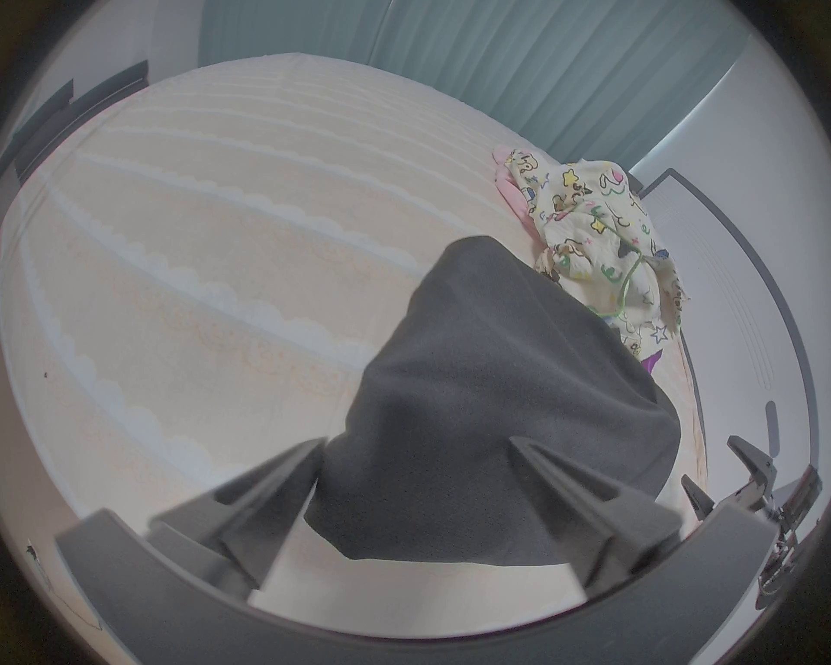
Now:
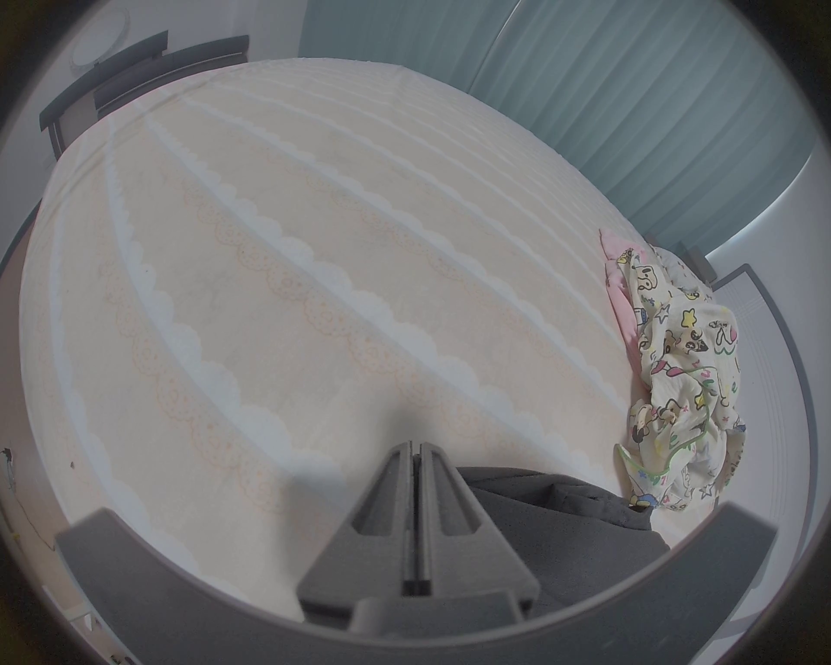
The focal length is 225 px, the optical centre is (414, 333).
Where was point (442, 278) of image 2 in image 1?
[312, 178]
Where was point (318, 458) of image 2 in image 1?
[217, 282]
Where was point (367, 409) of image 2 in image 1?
[253, 249]
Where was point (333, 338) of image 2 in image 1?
[230, 219]
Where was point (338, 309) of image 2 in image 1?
[234, 204]
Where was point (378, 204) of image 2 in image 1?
[264, 149]
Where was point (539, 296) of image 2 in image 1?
[407, 181]
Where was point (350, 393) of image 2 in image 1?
[241, 243]
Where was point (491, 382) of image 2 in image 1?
[354, 227]
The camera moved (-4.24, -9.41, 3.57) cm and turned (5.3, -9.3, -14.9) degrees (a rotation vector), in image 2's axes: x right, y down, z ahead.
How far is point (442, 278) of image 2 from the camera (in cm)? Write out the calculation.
Match in image 1: (312, 178)
Lens distortion: too large to triangulate
Depth ≈ 14.0 cm
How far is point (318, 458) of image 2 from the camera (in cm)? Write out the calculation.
Match in image 1: (217, 282)
Lens distortion: too large to triangulate
Depth ≈ 8.0 cm
